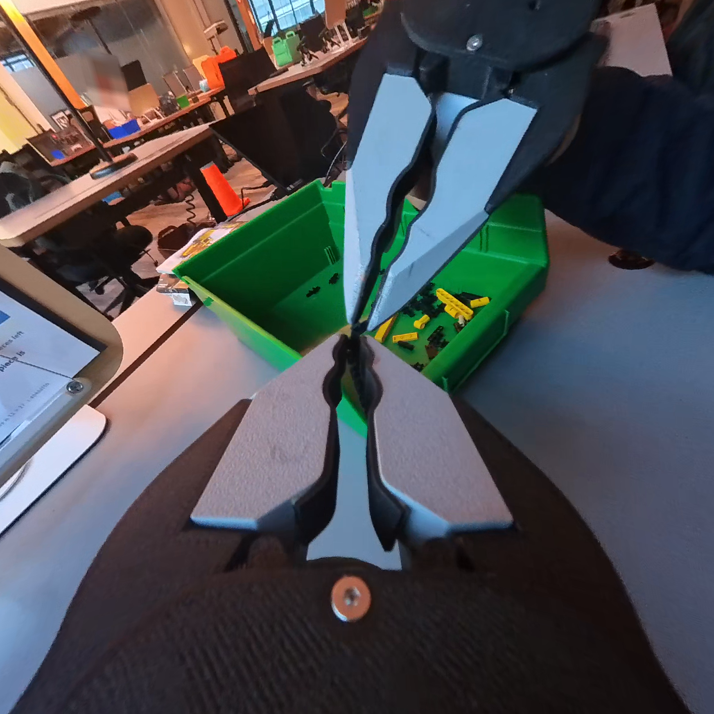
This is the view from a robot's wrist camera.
The estimated depth of the grey table at (599, 401) from the camera is 0.231 m.
The camera sees pixel (0, 526) at a depth of 0.298 m.
From where the picture was taken, pixel (39, 610) is about 0.236 m away.
In the comparison between pixel (663, 164) and pixel (290, 187), the closer to the camera is pixel (663, 164).
The estimated depth of pixel (159, 466) from the camera is 0.302 m.
Measured from the camera, pixel (129, 256) is 1.995 m away.
